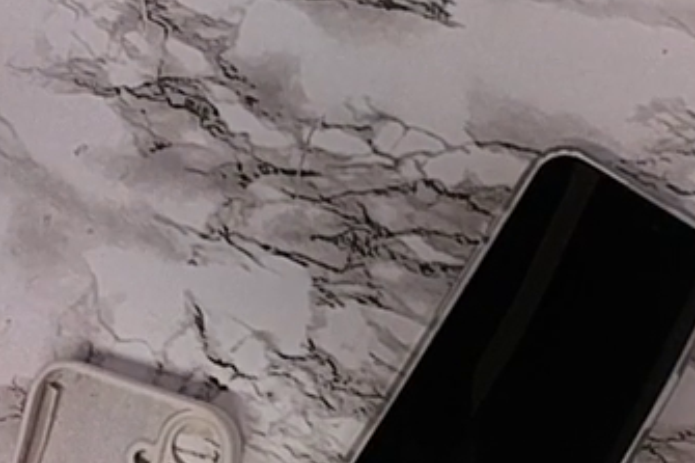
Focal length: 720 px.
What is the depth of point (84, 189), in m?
0.23
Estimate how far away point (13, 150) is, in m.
0.24
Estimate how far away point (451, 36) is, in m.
0.25
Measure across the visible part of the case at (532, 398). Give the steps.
Real size ≈ 7.5 cm
Edges: (426, 332), (632, 461)
Size in the image = √((632 - 426)² + (461 - 332)²) = 243 px
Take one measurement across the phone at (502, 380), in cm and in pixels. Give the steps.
Real size ≈ 7.2 cm
Edges: (430, 336), (627, 459)
Size in the image = √((627 - 430)² + (459 - 336)²) = 232 px
